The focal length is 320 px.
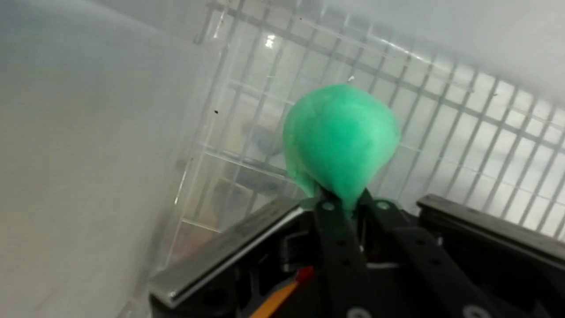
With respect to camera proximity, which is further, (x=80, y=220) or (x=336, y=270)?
(x=80, y=220)

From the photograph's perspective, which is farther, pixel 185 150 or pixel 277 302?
pixel 185 150

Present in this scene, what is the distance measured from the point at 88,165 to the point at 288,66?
17.5cm

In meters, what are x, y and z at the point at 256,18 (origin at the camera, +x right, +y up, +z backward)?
(-0.021, 0.109, -0.248)

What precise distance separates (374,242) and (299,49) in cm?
17.8

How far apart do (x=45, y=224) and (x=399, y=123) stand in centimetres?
29.9

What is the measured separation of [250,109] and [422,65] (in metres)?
0.146

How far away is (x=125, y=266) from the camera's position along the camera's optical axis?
0.271m

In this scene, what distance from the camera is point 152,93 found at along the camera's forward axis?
0.820ft

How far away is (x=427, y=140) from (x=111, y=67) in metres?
0.260

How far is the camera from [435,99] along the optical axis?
27.2 centimetres

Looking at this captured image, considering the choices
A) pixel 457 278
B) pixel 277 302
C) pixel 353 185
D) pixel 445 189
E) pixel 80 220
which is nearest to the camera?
pixel 457 278

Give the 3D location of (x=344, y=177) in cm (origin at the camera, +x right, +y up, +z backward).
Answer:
(2.6, -0.7, -13.6)

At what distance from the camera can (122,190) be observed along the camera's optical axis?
0.853 ft

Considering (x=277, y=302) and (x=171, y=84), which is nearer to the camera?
(x=277, y=302)

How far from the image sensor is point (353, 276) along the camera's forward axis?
8.1cm

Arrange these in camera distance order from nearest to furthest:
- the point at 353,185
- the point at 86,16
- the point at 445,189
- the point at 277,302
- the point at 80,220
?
1. the point at 277,302
2. the point at 353,185
3. the point at 86,16
4. the point at 80,220
5. the point at 445,189

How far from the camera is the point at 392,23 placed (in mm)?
258

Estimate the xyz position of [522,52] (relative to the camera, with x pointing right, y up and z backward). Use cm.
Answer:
(20.0, 9.0, -27.2)

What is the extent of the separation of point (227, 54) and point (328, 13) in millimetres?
85

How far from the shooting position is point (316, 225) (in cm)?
11.4

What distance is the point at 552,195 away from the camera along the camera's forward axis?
295mm

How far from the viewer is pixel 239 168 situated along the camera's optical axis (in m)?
0.267
